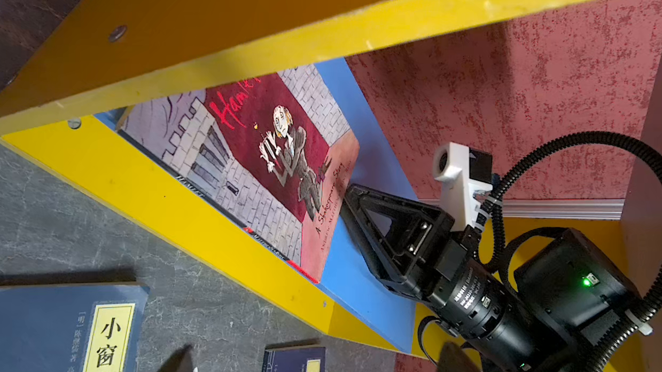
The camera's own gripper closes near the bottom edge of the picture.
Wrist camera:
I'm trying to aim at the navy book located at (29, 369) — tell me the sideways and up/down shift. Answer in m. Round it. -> Left by 0.19 m, down by 0.14 m.
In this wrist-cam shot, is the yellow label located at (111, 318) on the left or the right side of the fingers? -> Left.
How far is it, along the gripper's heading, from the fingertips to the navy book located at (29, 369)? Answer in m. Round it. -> Approx. 0.10 m.
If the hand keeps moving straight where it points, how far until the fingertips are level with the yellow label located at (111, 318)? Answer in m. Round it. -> Approx. 0.15 m.
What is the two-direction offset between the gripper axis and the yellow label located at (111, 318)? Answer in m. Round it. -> Left by 0.16 m, down by 0.15 m.
